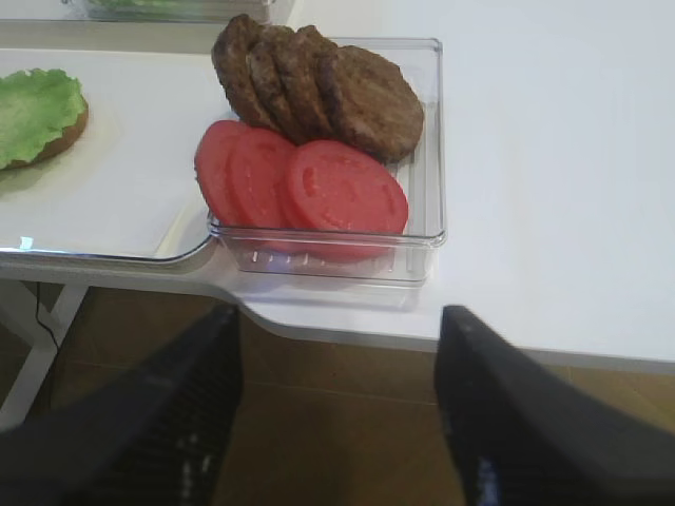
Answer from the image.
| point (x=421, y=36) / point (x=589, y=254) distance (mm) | 262 |
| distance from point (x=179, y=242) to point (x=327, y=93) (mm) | 137 |
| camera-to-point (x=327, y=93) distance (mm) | 336 |
